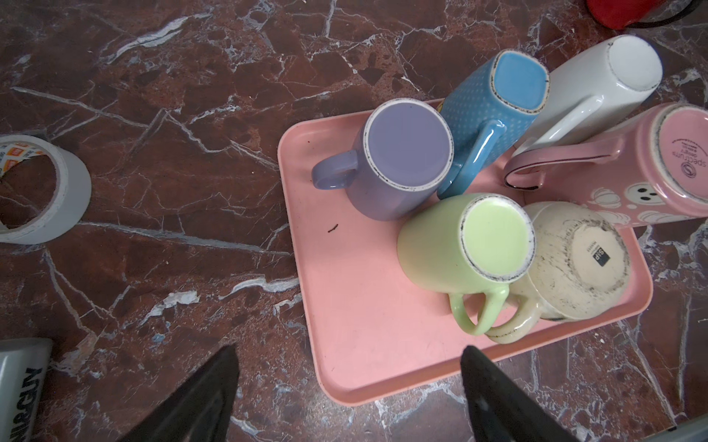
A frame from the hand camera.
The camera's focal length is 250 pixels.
Question: Which of the image's two halves, left or right, should you print if you want the light-green mug @ (x=468, y=241) out of the print?
Answer: left

Question: With 12 o'clock as straight ahead, which is closer to the direction of the light-green mug @ (x=468, y=241) for a viewer at the camera looking where it looks: 3 o'clock or 9 o'clock?
Answer: 3 o'clock

